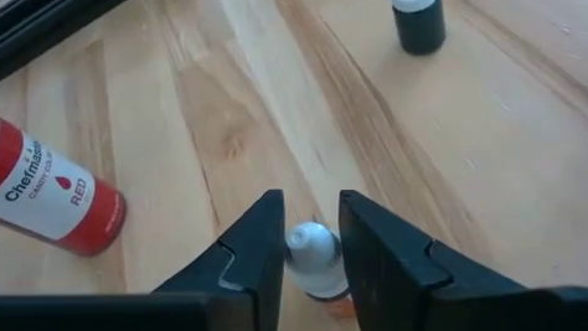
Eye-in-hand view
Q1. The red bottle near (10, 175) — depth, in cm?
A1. About 13.7 cm.

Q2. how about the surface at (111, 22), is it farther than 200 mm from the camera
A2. yes

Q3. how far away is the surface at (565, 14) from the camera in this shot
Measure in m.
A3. I'd estimate 0.155 m.

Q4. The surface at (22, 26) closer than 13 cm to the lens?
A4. no

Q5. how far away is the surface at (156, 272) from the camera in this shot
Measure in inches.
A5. Roughly 6.6 in.

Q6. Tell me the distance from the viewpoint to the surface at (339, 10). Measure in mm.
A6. It's about 203 mm away.

